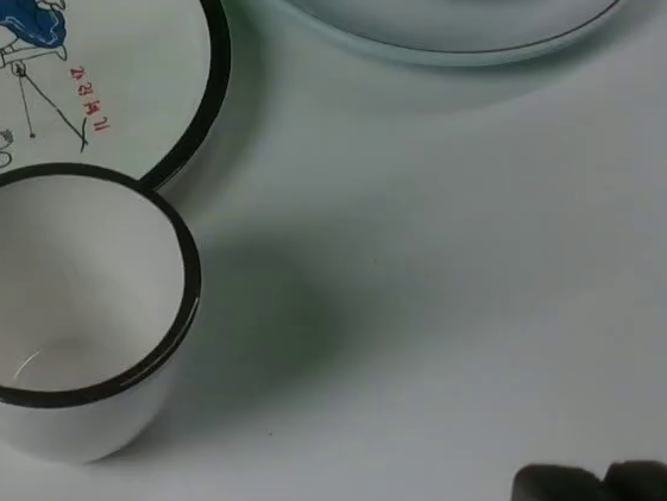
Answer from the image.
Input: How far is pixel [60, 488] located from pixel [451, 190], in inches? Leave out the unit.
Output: 7.1
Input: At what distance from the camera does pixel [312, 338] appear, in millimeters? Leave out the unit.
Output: 363
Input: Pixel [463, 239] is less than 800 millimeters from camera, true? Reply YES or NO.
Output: YES
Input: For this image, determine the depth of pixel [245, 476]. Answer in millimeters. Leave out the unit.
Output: 332
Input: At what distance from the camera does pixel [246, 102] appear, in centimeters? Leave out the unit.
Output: 42.0
